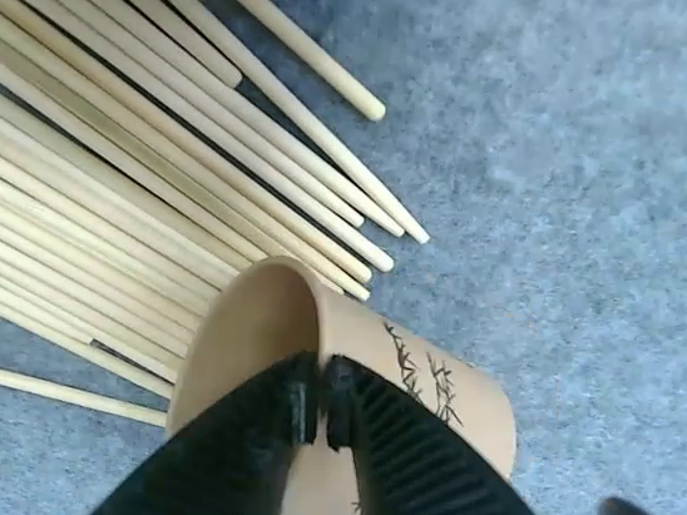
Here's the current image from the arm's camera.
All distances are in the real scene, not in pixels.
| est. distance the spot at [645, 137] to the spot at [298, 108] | 10.3 cm |
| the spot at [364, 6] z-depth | 15.4 cm |
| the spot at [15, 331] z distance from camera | 21.1 cm |
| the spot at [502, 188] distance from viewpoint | 17.6 cm |
